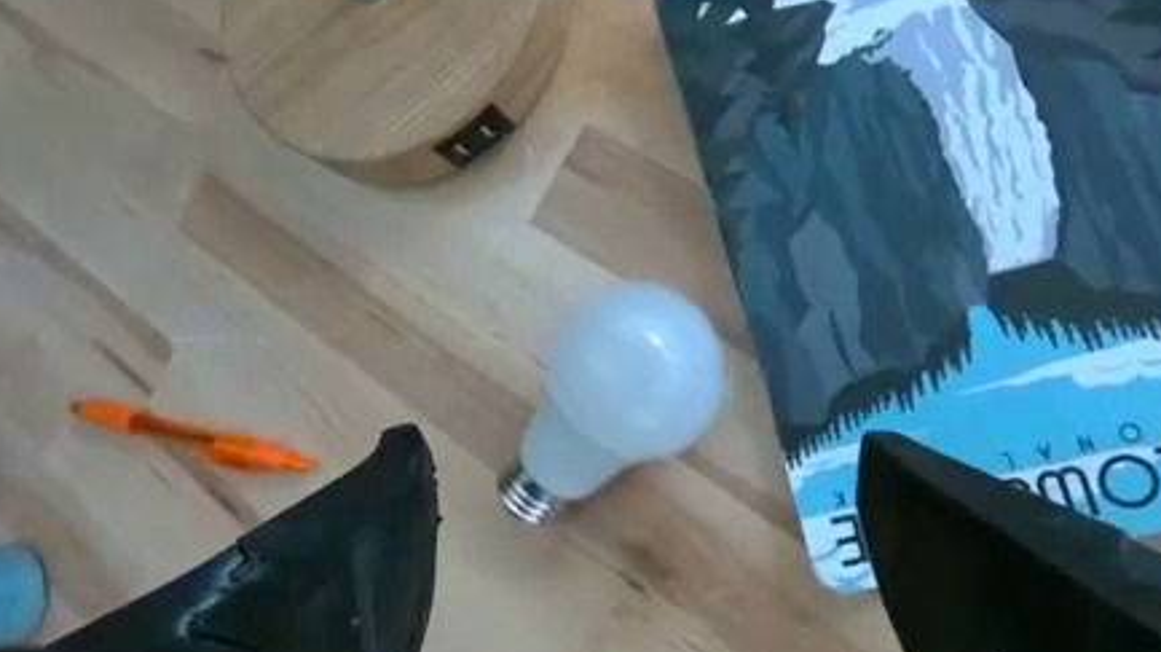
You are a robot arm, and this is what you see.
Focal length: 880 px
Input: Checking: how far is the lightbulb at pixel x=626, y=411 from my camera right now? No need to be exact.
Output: Close to 26 cm.
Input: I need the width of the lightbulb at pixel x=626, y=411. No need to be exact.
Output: The lightbulb at pixel x=626, y=411: about 4 cm.
